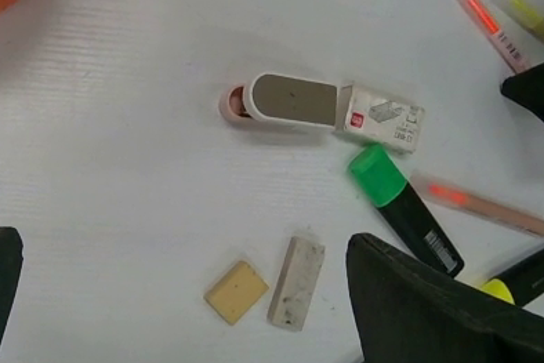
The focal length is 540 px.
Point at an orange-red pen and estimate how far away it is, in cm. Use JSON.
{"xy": [474, 13], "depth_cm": 37.3}
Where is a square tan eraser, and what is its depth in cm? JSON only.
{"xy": [236, 291], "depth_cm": 31.4}
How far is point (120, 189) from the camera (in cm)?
31.0
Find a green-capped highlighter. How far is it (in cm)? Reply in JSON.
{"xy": [402, 209], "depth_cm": 34.0}
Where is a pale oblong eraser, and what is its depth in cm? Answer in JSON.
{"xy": [297, 280], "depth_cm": 32.5}
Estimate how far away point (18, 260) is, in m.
0.15
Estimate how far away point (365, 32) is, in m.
0.35
